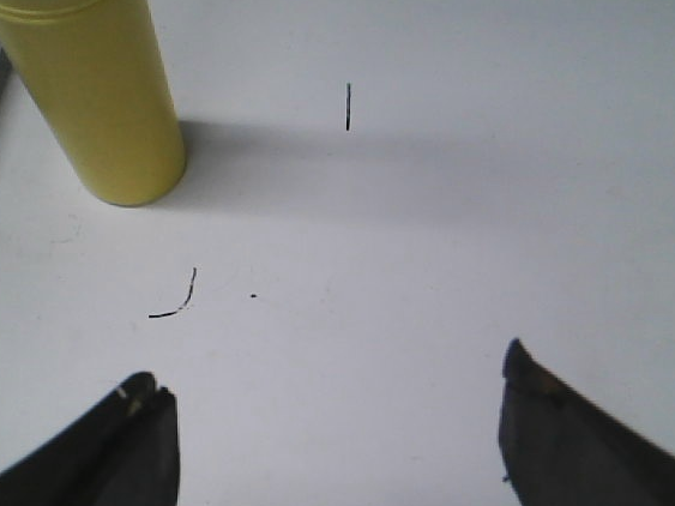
From the camera's viewpoint, is the spot at pixel (526, 194) closer in than the spot at pixel (526, 30)? Format: JSON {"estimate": true}
Could you estimate how far the spot at pixel (372, 22) is from the camera (inches)? Format: JSON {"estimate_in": 16.6}
what depth is the spot at pixel (475, 396) at
(Unit: inches) Format: JSON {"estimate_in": 12.4}
Where along the depth axis is the spot at pixel (397, 313), counting from the camera (inches)? Format: JSON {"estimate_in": 13.0}
Compared with the spot at pixel (311, 70), is the spot at pixel (6, 325) closer to the camera? Format: JSON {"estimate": true}
What's the length of the vector from the spot at pixel (397, 313) to the spot at pixel (526, 30) (inches)? Format: JSON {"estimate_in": 9.5}
